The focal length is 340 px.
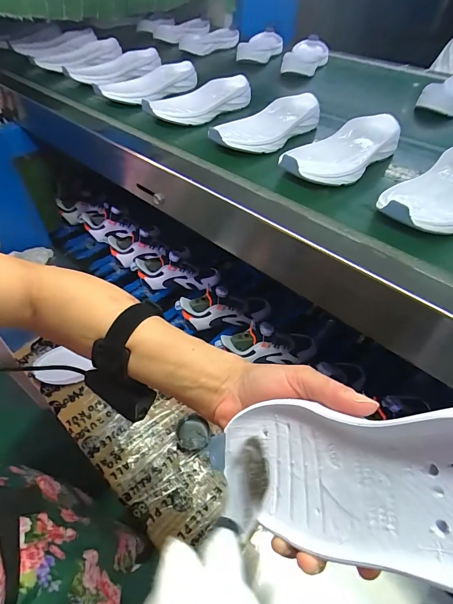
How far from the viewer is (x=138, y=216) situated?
0.990 meters

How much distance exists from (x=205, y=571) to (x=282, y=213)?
1.077ft

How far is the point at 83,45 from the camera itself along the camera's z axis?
2.606 ft

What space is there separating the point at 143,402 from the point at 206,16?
111.1 centimetres

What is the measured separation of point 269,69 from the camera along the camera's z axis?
2.659 ft

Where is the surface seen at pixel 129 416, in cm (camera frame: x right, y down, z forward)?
(-9.5, 11.2, 33.2)

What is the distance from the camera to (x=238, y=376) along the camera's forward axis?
272 millimetres

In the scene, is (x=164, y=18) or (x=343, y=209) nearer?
(x=343, y=209)

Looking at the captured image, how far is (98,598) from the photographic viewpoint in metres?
0.317

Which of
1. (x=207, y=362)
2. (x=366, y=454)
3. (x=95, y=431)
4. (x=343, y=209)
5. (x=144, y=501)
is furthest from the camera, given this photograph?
(x=95, y=431)

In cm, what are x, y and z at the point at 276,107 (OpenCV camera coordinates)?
(8.1, -31.5, 54.9)

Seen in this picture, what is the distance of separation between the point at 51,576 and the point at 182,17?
47.68 inches

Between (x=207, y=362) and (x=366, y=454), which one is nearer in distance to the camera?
(x=366, y=454)

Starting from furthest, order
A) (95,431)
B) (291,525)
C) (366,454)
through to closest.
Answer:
1. (95,431)
2. (291,525)
3. (366,454)

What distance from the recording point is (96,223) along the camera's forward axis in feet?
3.102

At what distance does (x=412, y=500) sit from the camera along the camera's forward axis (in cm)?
16.4

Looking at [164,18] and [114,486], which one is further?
[164,18]

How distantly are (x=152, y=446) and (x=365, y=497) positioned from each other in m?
0.464

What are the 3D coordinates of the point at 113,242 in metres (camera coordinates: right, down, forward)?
(-0.291, -0.155, 0.874)

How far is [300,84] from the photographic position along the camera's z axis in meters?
0.734

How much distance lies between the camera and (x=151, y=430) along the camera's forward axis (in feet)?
1.957

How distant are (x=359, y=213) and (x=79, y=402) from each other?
56.7 cm

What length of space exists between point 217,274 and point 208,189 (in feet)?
1.475
